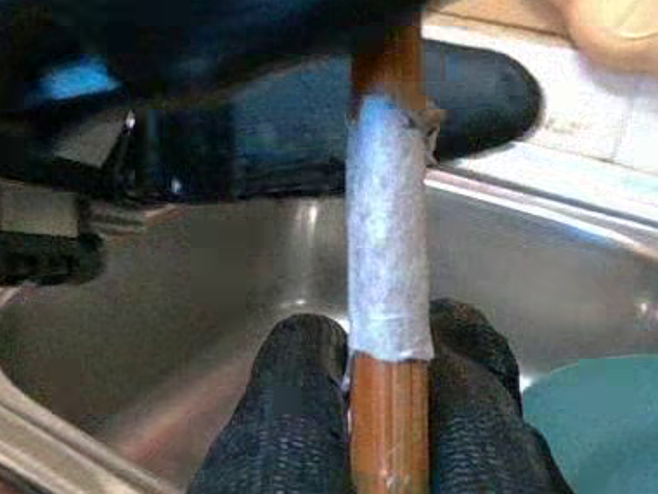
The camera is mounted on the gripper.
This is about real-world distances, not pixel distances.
The distance from the point at (383, 113) to the point at (18, 338) is 328 millimeters.
From the point at (506, 489) to the point at (288, 257) it is 511 millimeters.
The actual distance between the point at (400, 37) and the point at (400, 330) is close to 29 millimeters.
The point at (400, 37) has a depth from the camera of 70 millimeters.
